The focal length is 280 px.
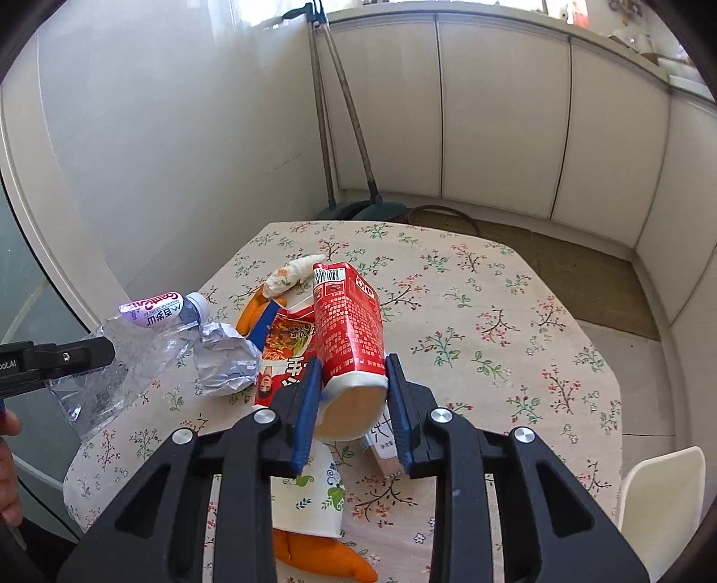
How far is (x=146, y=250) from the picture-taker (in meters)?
0.411

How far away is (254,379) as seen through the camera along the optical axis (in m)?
0.255

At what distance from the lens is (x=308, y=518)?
146 mm

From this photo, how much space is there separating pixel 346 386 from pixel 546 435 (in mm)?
225

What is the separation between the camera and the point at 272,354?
19.1cm

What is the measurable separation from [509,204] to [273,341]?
897 millimetres

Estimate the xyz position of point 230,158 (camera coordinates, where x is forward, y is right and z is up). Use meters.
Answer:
(0.537, -0.284, 0.320)

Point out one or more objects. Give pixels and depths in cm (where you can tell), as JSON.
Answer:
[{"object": "crumpled foil wrapper", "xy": [226, 359], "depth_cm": 24.5}, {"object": "red noodle cup", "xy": [350, 337], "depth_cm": 11.7}, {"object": "white chair", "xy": [659, 498]}, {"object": "flowered paper cup", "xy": [309, 498], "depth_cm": 15.9}, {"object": "milk carton", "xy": [383, 437], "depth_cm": 19.0}]

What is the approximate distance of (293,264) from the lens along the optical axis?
348 mm

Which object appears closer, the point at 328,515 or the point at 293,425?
the point at 293,425

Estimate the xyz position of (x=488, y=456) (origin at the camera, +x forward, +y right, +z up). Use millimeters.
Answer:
(62, 39, -46)

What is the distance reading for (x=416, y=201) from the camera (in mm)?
942

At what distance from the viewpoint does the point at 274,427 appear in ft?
0.242

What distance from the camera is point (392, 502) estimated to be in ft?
0.579

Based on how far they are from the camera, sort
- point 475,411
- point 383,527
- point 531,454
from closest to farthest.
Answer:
1. point 531,454
2. point 383,527
3. point 475,411

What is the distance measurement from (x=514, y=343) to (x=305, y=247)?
323mm

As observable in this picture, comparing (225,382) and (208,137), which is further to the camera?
(208,137)

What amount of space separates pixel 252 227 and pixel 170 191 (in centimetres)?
25.8
